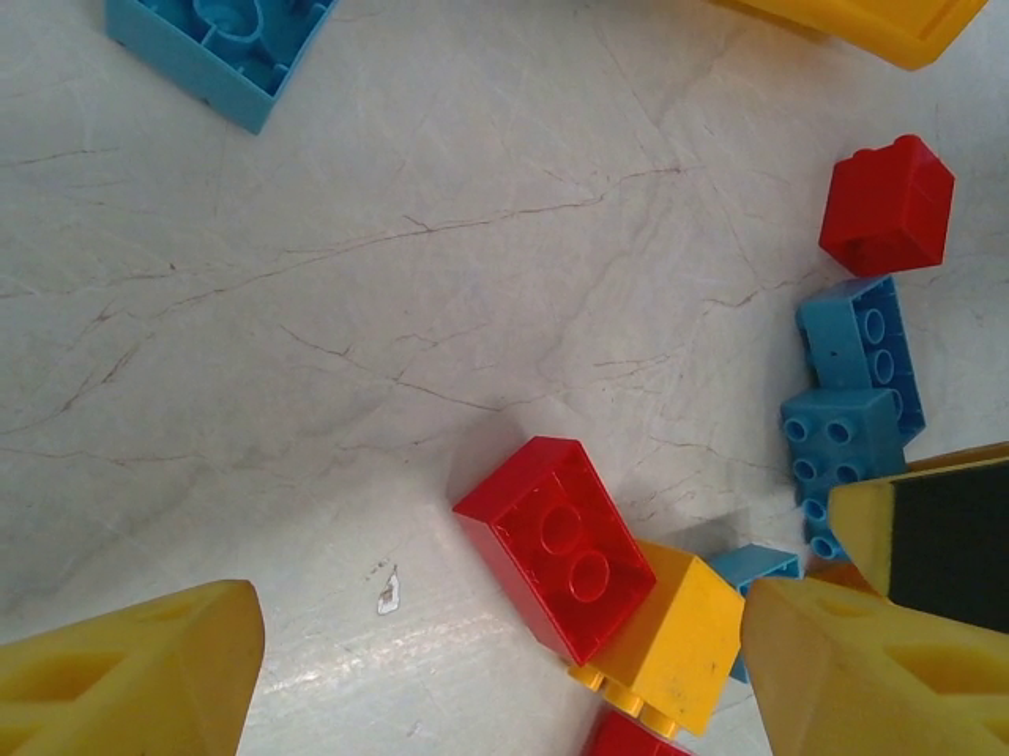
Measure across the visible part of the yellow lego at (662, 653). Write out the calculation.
Actual size ≈ 4.3 cm
Edge pixels: (630, 714), (709, 566)
Apparent size = √((709 − 630)² + (714 − 566)²) = 168 px
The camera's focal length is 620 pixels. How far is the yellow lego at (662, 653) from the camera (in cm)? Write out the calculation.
Distance = focal length × actual size ÷ apparent size = 620 × 4.3 ÷ 168 = 15.9 cm
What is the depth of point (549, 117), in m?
0.180
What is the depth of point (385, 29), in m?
0.154
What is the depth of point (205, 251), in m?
0.132
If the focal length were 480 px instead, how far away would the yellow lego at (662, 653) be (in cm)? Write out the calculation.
Distance = focal length × actual size ÷ apparent size = 480 × 4.3 ÷ 168 = 12.3 cm
